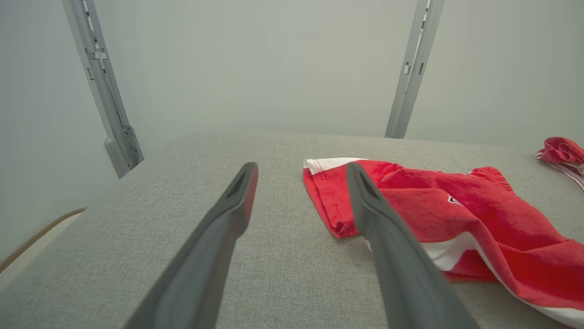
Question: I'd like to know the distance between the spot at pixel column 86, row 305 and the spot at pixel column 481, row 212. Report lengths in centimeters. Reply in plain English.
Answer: distance from the spot at pixel column 86, row 305 to the spot at pixel column 481, row 212 is roughly 37.3 centimetres

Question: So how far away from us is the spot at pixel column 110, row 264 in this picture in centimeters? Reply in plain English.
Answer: Looking through the camera, the spot at pixel column 110, row 264 is about 22.1 centimetres away.

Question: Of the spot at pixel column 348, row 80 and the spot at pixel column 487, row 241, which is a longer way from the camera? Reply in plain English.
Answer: Comparing the spot at pixel column 487, row 241 and the spot at pixel column 348, row 80, the more distant object is the spot at pixel column 348, row 80.

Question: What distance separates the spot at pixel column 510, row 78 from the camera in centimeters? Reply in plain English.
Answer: From the lens, the spot at pixel column 510, row 78 is about 68.1 centimetres away.

